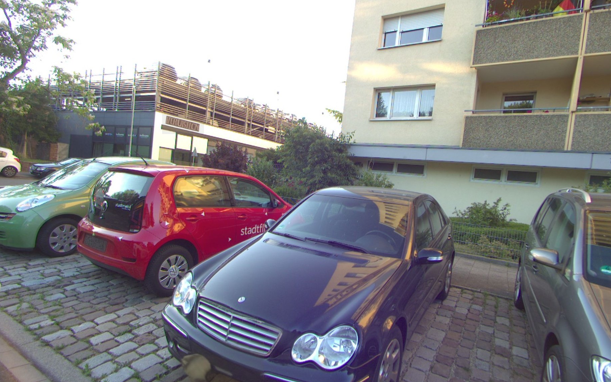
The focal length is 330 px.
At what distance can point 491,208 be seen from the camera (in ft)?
29.6

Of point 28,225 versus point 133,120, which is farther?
point 133,120

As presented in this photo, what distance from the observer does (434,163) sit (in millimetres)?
11984

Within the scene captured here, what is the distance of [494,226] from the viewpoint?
29.7ft

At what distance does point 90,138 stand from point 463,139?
113 ft

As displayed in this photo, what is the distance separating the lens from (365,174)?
1103 cm

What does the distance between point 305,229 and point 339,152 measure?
9.62 meters

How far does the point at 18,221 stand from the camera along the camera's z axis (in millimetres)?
4705

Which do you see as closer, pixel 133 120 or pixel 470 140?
pixel 470 140

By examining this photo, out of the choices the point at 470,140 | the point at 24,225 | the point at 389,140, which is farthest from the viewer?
the point at 389,140

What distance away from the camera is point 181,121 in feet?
98.7

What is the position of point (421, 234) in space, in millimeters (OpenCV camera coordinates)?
(1119, 400, 3146)

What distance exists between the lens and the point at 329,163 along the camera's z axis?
12.8 metres

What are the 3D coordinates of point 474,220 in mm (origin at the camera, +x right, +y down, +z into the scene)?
(4671, 787, 9051)

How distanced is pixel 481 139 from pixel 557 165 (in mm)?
2235

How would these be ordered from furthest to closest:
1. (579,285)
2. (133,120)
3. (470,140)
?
(133,120) > (470,140) > (579,285)

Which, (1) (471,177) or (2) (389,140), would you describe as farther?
(2) (389,140)

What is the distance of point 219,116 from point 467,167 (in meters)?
33.2

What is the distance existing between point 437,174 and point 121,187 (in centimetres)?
1059

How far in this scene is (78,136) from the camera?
34.0 meters

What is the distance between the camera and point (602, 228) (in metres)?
3.01

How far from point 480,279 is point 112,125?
1326 inches

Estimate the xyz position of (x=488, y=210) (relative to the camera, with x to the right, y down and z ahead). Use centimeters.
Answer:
(504, 51, 901)
